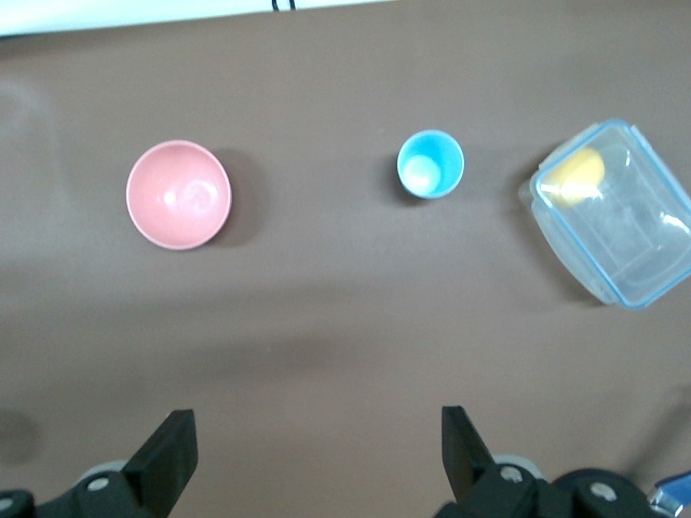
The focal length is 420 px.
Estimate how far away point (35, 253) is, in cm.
58.8
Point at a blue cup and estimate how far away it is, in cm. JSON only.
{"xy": [430, 157], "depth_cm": 55.1}
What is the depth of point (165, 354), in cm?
58.5
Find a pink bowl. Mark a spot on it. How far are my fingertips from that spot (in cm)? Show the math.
Where the fingertips would meet: at (320, 412), depth ~ 16.4 cm
Pink bowl: at (178, 186), depth ~ 55.8 cm
Ahead = object depth - fingertip depth = 55.8 - 16.4 = 39.4 cm
Right of the fingertips ~ -21.7 cm
Down from the fingertips ~ -16.0 cm
Distance = sqrt(ahead**2 + right**2 + down**2) = sqrt(39.4**2 + (-21.7)**2 + (-16.0)**2) = 47.7 cm
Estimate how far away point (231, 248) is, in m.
0.575
